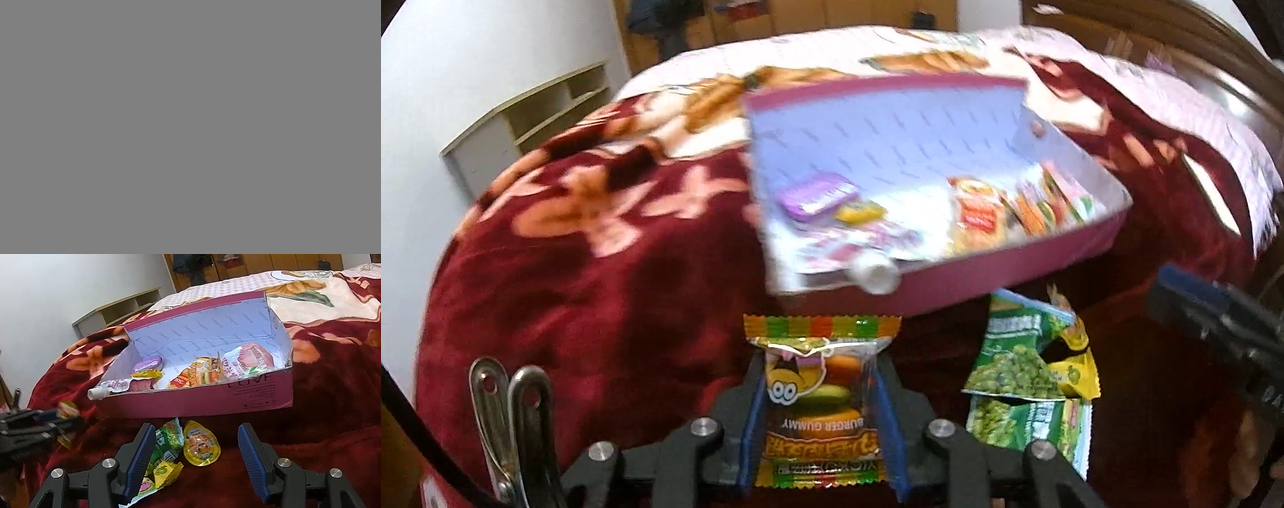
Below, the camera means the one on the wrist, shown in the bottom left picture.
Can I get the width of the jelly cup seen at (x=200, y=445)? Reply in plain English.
It measures about 4 centimetres.
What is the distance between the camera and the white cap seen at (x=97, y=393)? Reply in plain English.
I'd estimate 21 centimetres.
